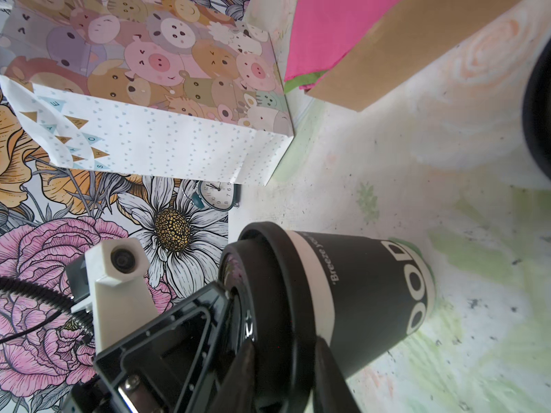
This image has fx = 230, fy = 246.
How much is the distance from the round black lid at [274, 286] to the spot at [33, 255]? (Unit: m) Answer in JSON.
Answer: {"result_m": 0.620}
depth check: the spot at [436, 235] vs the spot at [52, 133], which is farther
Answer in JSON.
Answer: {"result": "spot at [52, 133]"}
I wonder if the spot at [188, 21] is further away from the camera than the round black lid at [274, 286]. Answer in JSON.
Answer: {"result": true}
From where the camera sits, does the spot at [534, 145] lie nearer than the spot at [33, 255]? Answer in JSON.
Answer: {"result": true}
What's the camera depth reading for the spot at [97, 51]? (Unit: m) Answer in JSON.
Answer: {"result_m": 0.249}
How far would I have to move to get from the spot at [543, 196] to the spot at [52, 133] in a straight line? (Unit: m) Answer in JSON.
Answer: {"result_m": 0.376}
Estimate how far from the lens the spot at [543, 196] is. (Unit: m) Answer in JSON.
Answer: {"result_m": 0.104}
